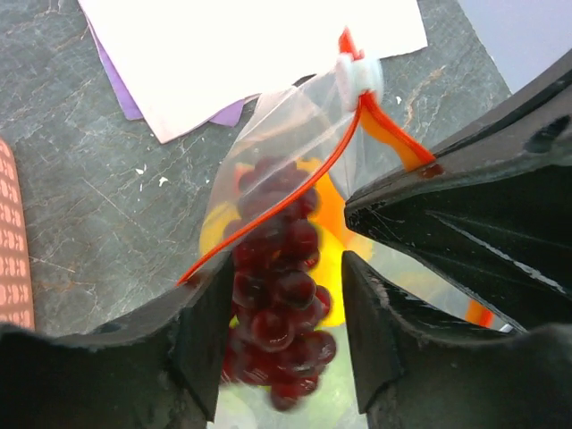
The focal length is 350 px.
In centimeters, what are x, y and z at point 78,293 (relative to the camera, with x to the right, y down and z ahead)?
(-20.4, 7.6, 33.0)

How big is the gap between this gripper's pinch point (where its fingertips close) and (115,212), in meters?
0.268

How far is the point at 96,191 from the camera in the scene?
13.75 inches

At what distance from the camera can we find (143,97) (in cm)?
37.2

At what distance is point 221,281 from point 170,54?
1.149 feet

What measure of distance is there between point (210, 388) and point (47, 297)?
304 mm

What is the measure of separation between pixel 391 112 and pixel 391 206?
0.378m

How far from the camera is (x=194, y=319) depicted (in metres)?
0.085

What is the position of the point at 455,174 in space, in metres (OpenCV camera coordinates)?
(0.041, -0.010, 0.086)

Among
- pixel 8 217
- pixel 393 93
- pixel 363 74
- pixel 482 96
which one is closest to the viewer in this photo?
pixel 363 74

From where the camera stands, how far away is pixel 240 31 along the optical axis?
40.6 cm

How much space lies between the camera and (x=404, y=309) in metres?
0.085

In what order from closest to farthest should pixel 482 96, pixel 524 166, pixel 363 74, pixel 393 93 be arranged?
pixel 524 166, pixel 363 74, pixel 393 93, pixel 482 96

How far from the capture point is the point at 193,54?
38.9 cm

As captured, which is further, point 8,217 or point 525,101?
point 8,217

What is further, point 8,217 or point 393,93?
point 393,93

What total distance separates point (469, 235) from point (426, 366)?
54mm

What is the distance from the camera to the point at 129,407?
5.6 cm

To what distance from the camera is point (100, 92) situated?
1.205ft

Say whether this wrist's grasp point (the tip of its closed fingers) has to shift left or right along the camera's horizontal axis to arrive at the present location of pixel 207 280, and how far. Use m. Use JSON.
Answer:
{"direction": "left", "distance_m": 0.024}

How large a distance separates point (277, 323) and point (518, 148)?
97 millimetres

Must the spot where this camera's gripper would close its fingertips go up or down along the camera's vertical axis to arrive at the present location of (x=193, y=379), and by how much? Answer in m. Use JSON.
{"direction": "down", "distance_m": 0.020}

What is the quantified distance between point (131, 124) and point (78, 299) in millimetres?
185

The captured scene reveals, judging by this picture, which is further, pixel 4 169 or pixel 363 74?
pixel 4 169

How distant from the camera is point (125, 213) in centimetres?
35.3

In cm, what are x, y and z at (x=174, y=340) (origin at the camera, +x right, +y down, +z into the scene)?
(-2.4, 2.6, 7.2)

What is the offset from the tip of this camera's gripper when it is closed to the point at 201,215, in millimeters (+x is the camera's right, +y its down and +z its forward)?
(-93, -17, 222)
